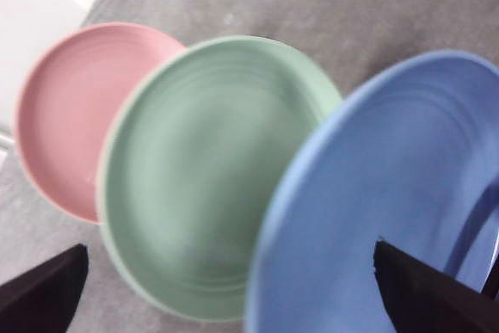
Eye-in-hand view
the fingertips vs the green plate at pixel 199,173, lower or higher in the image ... lower
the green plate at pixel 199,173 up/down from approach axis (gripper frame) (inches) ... down: 1.4
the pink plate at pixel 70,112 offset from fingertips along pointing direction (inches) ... 10.7
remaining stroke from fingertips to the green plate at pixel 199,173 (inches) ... 5.9
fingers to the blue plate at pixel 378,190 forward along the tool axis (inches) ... 2.4
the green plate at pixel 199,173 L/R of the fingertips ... left
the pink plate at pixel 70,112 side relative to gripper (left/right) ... left
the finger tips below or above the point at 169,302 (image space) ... above
